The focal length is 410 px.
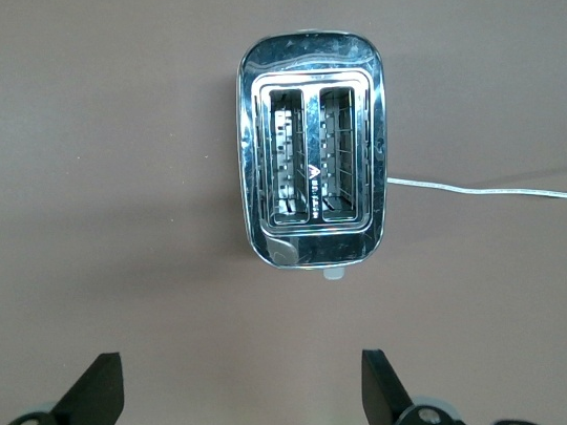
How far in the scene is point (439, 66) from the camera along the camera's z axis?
590mm

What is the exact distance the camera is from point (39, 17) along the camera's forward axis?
0.55m

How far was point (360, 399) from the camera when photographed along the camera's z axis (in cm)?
68.3

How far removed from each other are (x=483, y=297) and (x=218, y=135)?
1.600ft

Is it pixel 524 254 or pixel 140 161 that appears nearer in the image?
pixel 140 161

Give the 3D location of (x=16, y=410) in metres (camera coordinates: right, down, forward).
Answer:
(-0.447, 0.332, 0.660)

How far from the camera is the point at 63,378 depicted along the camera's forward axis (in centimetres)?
65.2

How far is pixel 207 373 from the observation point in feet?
2.17

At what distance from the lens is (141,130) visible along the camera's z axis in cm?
58.6

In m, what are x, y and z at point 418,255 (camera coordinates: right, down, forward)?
(0.210, 0.067, 0.641)

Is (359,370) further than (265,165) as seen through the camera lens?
Yes

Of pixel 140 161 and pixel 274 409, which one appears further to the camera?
pixel 274 409

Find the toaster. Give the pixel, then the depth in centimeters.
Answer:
[312, 146], 42.5 centimeters

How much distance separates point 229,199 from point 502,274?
17.55 inches

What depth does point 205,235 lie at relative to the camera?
2.034 feet

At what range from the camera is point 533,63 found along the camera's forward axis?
1.954 feet

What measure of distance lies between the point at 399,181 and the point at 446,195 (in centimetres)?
7.8

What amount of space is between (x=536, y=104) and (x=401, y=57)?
214 mm
